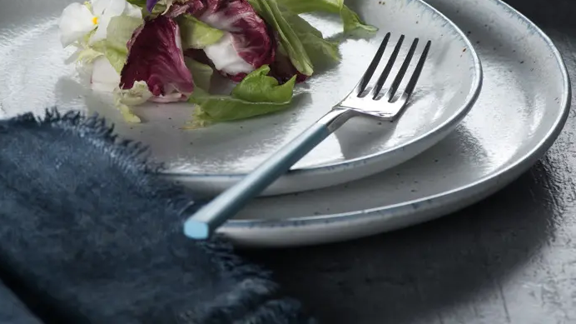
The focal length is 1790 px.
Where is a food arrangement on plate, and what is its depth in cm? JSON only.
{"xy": [205, 28], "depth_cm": 73.8}
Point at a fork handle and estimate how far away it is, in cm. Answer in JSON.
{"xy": [261, 176], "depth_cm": 62.8}
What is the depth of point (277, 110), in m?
0.724
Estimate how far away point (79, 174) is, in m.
0.644
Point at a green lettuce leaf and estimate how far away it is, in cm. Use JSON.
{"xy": [276, 18], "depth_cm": 75.9}
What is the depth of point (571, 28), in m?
0.838
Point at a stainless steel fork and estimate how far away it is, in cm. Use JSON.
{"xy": [318, 134], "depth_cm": 66.5}
